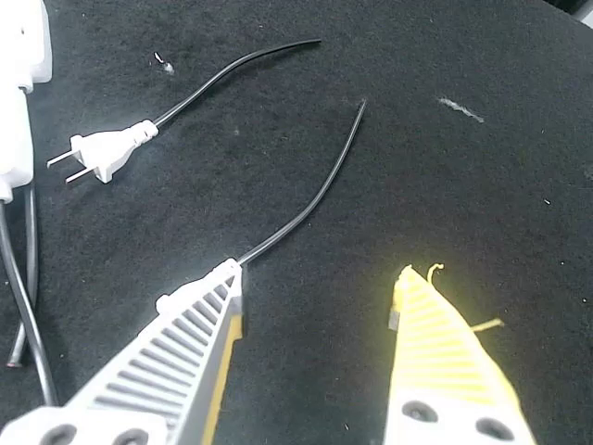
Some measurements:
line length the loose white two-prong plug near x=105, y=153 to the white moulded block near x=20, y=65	62 mm
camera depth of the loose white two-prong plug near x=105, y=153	199 mm
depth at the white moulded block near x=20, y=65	205 mm
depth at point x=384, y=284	216 mm
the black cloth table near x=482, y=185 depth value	259 mm
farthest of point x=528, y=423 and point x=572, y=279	point x=572, y=279
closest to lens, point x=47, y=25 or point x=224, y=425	point x=224, y=425
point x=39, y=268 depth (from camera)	181 mm
